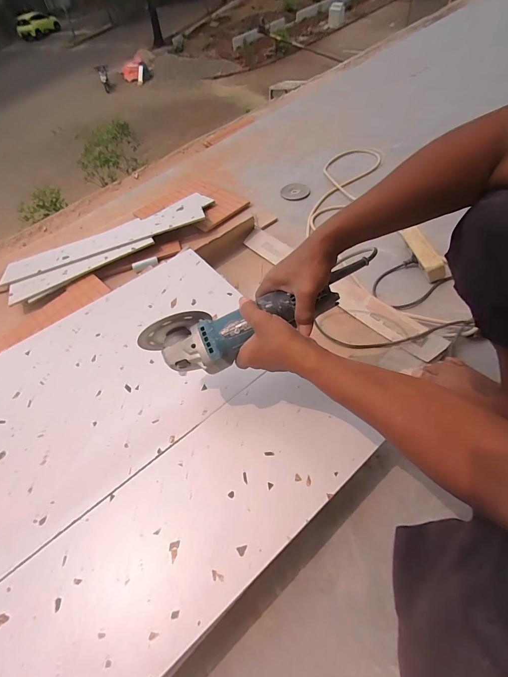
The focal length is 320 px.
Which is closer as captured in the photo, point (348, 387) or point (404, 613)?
point (404, 613)

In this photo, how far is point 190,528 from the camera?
458 mm

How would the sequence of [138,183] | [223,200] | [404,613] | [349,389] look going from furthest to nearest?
[138,183], [223,200], [349,389], [404,613]

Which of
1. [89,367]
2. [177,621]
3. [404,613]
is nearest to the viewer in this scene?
[404,613]

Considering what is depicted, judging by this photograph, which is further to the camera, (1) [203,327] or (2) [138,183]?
(2) [138,183]

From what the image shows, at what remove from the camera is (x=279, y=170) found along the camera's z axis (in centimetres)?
116.5

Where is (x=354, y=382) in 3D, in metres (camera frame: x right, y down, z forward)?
(0.104, 0.042, 0.332)

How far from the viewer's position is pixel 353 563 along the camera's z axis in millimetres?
505

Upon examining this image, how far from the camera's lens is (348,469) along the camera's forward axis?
470mm

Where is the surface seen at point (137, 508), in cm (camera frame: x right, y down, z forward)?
(-15.8, 22.8, 47.7)

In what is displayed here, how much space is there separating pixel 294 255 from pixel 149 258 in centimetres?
62.4

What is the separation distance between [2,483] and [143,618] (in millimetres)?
288

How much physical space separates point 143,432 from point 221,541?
19.7cm

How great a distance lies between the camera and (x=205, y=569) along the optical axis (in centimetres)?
43.3

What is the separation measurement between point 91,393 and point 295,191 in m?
0.87

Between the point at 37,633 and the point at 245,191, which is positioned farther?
the point at 245,191

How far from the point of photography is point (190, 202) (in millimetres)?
1007

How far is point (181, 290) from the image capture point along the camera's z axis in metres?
0.71

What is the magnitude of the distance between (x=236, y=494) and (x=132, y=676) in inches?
7.76

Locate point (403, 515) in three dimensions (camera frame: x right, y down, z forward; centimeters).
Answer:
(23.7, 27.3, 53.0)

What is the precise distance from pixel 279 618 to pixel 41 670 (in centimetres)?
27.9

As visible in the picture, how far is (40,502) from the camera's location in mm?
502

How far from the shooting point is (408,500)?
1.753 feet
